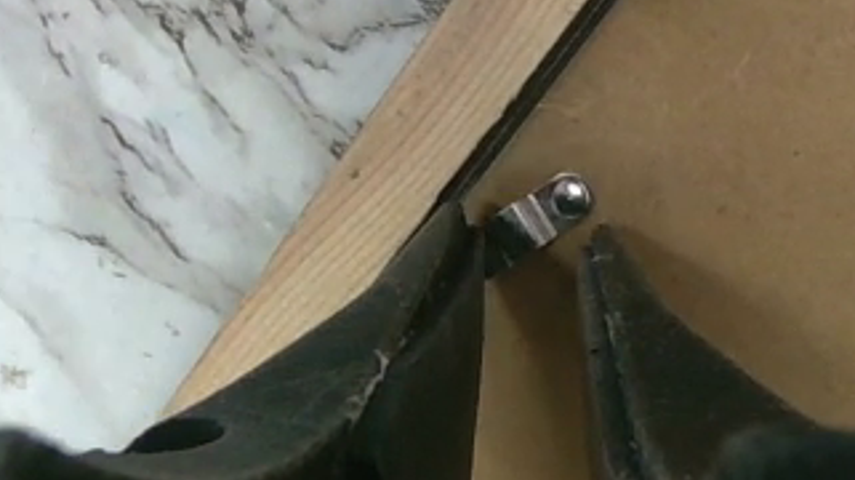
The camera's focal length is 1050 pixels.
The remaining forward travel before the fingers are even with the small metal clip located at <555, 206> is 8 mm.
